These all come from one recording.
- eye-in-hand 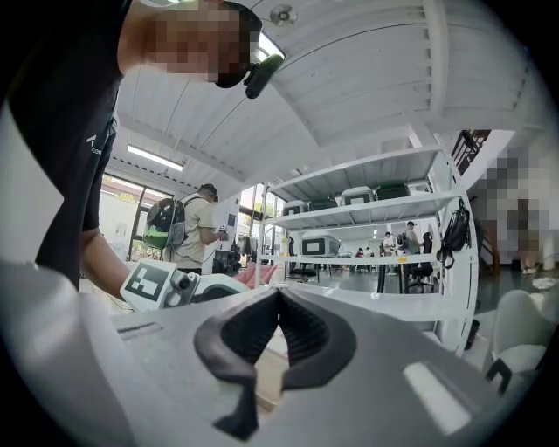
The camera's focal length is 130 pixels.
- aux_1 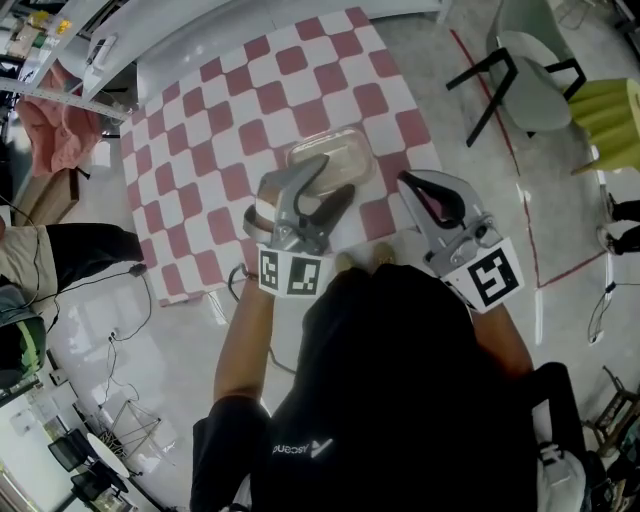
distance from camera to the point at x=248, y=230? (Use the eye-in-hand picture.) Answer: 5.58 meters
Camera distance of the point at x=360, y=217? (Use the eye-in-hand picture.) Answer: 1.33 meters
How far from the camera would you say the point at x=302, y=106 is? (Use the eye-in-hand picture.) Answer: 1.60 meters
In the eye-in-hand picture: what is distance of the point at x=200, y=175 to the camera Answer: 3.53 meters
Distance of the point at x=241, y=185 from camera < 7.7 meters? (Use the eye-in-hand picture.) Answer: Yes
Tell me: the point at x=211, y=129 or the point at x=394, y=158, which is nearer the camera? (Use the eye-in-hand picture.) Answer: The point at x=394, y=158
